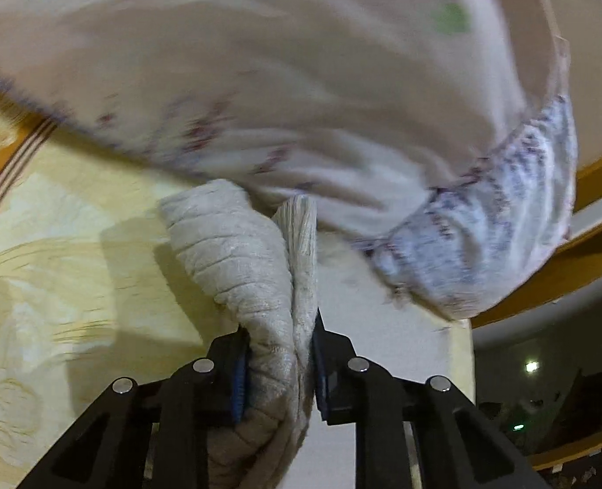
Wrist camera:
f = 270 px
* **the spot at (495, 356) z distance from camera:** 2768 mm
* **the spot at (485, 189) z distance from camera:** 247 mm
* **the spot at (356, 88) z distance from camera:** 129 mm
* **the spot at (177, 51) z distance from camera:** 89 mm
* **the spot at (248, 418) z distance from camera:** 80 mm
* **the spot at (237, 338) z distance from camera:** 91 mm
